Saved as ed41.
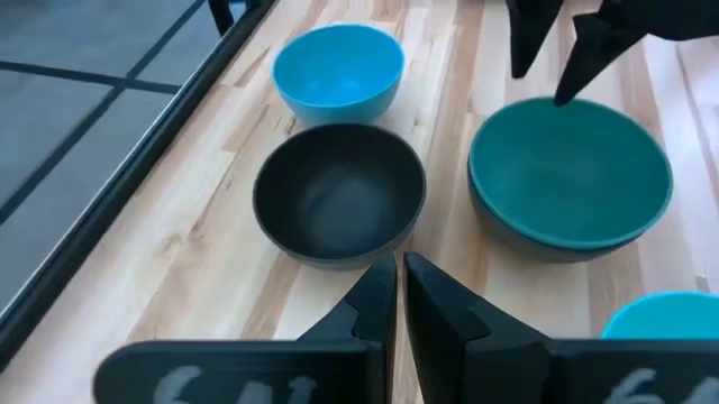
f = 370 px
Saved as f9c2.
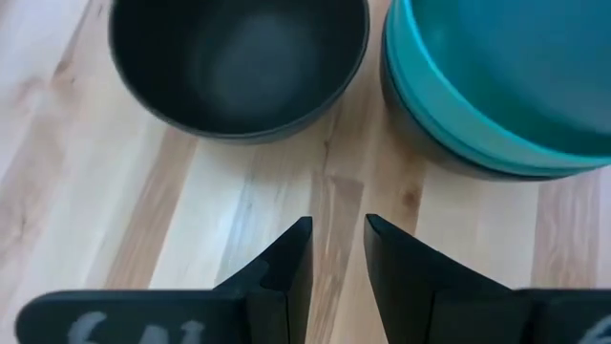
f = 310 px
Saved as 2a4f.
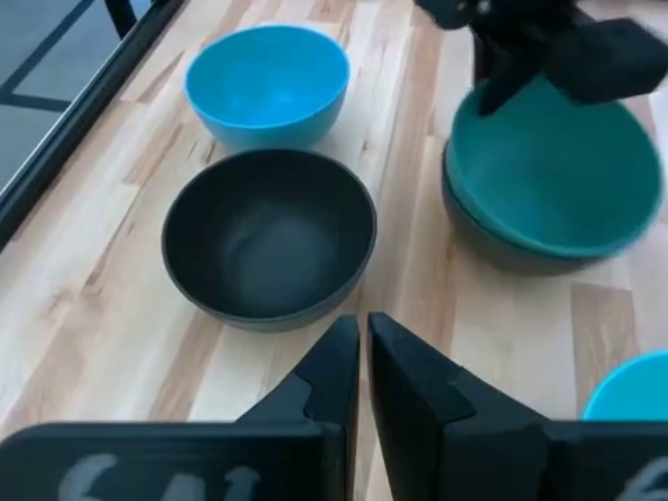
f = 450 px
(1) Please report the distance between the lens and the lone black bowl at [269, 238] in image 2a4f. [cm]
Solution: 37.7 centimeters
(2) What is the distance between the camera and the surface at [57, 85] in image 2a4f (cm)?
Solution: 186.1 centimeters
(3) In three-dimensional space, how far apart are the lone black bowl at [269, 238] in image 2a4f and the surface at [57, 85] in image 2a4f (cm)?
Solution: 198.3 centimeters
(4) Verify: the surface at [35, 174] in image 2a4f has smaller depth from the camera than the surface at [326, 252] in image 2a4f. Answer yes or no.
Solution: no
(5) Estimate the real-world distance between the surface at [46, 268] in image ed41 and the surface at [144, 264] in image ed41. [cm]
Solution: 9.2 centimeters
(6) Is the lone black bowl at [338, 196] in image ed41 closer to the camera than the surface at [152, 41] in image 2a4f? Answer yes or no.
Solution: yes
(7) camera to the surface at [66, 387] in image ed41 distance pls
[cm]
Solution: 30.9 centimeters
